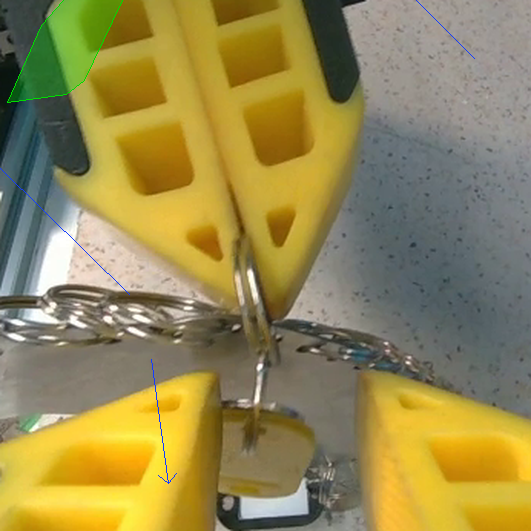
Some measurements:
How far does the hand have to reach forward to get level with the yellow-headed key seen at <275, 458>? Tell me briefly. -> 1.4 cm along the approach axis.
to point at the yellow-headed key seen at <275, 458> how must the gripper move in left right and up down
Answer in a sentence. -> Shift 0.2 cm to the left and 2.9 cm down.
